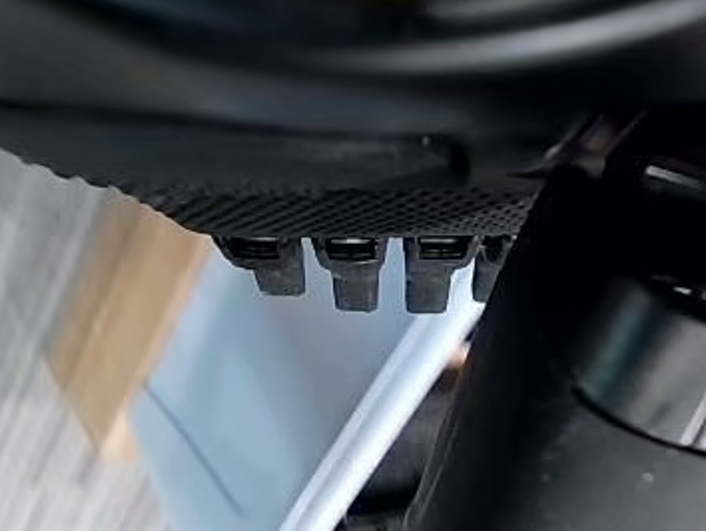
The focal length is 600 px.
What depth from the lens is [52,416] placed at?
813 millimetres

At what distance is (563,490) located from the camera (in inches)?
2.03

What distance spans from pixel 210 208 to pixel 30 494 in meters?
0.942

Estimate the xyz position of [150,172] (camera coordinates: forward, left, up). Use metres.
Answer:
(0.066, 0.020, 0.009)

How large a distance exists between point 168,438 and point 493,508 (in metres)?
0.599

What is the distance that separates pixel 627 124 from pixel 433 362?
34.2cm

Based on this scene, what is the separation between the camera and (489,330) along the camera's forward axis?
0.059 meters

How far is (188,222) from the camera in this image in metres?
0.094

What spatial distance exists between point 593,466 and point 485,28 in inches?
1.46

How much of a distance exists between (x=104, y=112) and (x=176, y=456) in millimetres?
583

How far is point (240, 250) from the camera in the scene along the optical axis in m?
0.127

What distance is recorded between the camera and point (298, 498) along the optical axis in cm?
44.7

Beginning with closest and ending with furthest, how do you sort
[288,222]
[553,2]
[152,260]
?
[553,2] < [288,222] < [152,260]

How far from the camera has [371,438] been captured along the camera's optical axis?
0.402 m

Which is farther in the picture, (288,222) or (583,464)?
(288,222)

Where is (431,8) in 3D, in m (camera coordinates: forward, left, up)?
(0.049, -0.006, 0.019)

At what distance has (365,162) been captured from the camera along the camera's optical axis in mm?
60

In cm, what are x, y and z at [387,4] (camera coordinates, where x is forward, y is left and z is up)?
(5.0, -0.3, 2.0)

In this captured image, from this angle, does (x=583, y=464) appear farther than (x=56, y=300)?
No

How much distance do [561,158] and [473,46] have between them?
15 millimetres

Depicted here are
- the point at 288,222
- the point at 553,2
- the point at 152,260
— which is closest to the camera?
the point at 553,2

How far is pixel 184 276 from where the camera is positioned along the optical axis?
61.9cm
